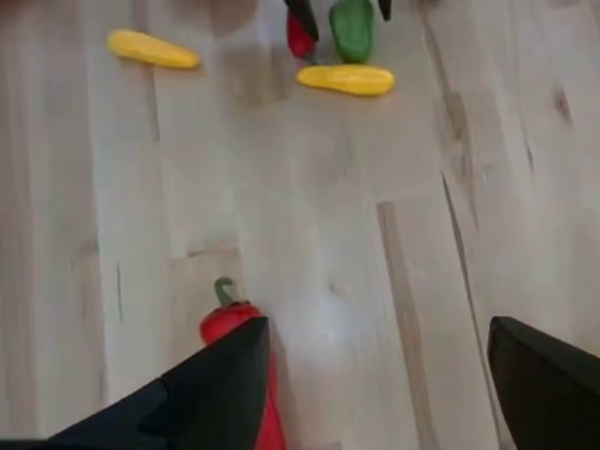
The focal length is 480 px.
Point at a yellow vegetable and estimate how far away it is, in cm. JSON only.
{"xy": [134, 44], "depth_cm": 31.0}
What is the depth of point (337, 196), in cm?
30.0
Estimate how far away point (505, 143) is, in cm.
30.0
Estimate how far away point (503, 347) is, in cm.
9.8
